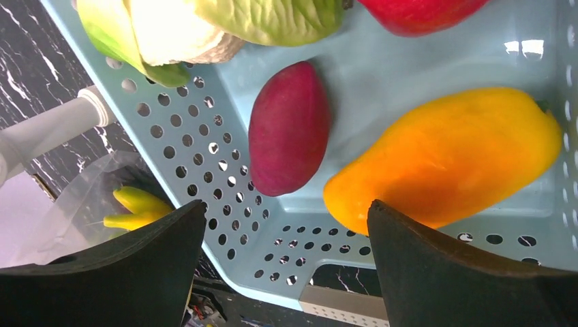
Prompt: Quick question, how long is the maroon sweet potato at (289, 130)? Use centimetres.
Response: Roughly 7.7 centimetres.

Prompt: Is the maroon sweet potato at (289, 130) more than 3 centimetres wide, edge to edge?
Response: Yep.

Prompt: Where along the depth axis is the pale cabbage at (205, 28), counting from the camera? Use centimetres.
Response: I'd estimate 11.4 centimetres.

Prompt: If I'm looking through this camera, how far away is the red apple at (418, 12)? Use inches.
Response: About 3.5 inches.

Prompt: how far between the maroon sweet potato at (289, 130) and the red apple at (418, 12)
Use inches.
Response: My estimate is 3.5 inches.

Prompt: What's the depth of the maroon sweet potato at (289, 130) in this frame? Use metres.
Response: Depth: 0.163 metres.

